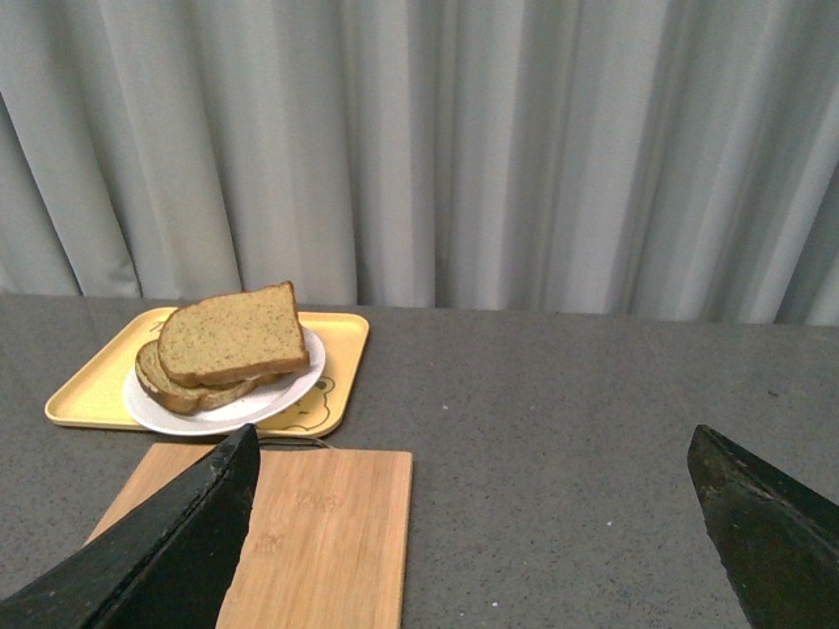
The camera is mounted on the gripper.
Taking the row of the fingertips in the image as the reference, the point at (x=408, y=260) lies above it.
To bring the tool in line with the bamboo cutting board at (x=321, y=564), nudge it left.
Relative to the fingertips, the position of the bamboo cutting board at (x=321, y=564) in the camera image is lower.
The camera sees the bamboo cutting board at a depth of 369 millimetres.
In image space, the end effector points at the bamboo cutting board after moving down.
